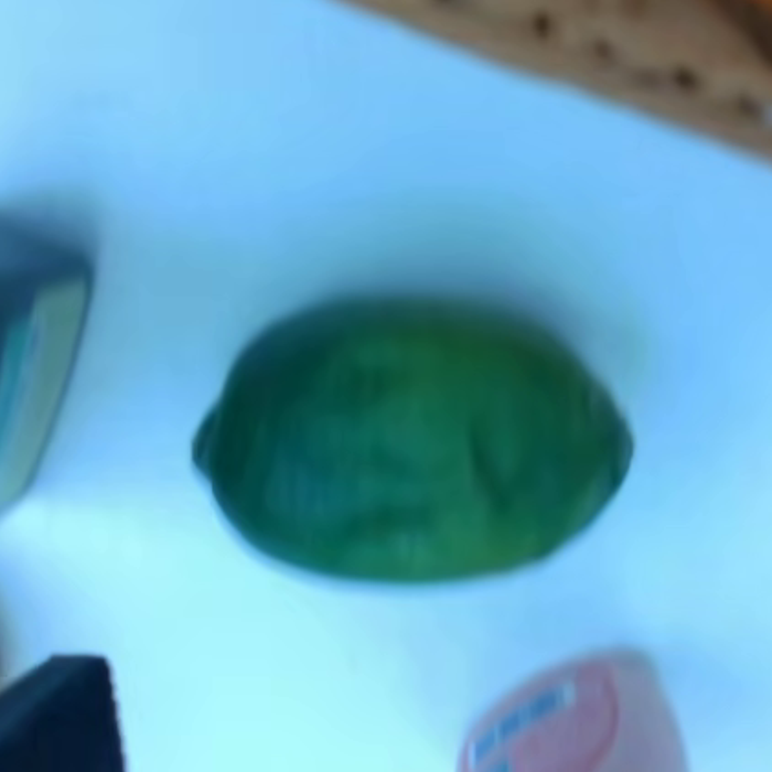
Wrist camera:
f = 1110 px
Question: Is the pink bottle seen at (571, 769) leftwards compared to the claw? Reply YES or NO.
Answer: NO

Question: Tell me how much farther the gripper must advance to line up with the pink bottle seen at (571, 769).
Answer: Roughly 92 mm

